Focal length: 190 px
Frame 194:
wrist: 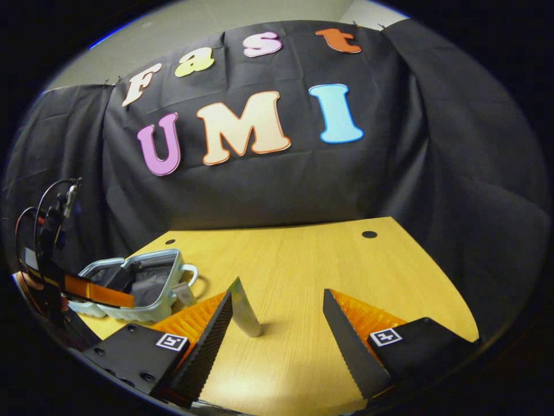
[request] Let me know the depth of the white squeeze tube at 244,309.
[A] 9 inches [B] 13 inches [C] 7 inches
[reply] [A] 9 inches
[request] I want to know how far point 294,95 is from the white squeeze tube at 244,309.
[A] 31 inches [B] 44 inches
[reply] [A] 31 inches
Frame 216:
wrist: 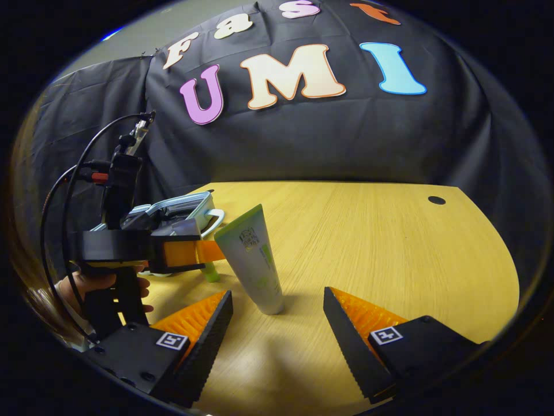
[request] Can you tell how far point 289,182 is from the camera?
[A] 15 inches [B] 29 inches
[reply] [B] 29 inches
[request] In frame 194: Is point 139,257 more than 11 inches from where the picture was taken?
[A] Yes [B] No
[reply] [A] Yes
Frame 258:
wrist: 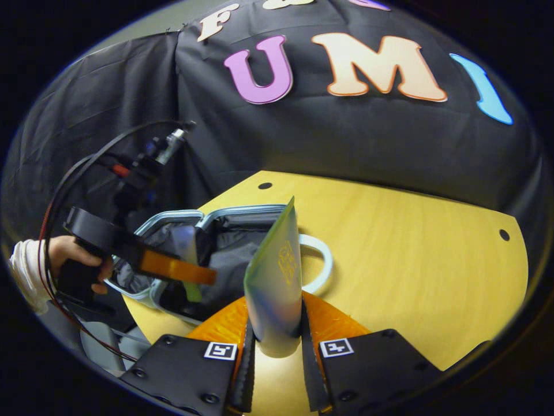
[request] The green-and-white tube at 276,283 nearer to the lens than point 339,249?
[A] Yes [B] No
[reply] [A] Yes
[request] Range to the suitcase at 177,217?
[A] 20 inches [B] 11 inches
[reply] [A] 20 inches
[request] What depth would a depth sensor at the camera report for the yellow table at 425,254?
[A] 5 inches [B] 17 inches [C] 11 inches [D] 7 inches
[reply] [C] 11 inches
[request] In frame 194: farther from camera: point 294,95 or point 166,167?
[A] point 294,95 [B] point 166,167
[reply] [B] point 166,167
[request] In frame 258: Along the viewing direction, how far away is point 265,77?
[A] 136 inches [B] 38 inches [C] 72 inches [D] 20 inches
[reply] [D] 20 inches
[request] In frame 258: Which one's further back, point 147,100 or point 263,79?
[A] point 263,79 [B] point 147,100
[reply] [B] point 147,100
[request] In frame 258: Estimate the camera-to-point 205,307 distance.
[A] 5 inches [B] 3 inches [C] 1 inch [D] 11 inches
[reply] [D] 11 inches
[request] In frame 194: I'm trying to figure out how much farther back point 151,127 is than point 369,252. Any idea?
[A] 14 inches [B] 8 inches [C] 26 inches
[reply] [B] 8 inches
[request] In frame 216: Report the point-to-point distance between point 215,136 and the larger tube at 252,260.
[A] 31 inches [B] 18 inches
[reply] [A] 31 inches
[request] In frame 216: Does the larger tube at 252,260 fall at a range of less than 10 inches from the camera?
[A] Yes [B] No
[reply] [A] Yes
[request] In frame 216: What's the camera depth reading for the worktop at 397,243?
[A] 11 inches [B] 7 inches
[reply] [A] 11 inches
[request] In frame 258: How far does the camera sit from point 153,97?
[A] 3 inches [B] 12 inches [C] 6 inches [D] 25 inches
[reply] [D] 25 inches
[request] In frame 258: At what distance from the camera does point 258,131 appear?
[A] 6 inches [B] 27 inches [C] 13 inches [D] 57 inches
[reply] [B] 27 inches
